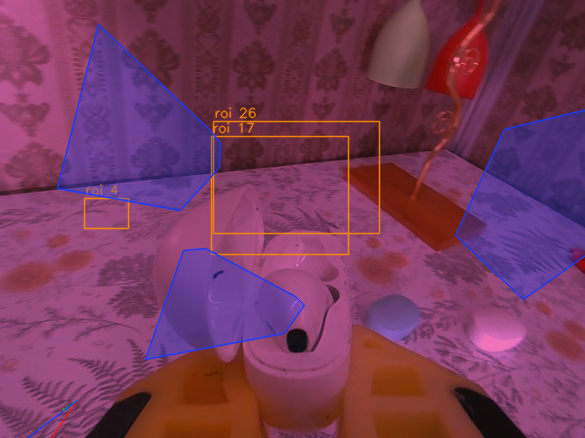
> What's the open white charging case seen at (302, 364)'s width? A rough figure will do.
about 4 centimeters
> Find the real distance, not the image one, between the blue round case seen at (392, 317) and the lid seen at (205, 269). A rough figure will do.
about 32 centimeters
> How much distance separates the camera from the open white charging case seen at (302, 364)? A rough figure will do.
about 6 centimeters
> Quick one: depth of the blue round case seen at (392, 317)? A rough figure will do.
about 35 centimeters
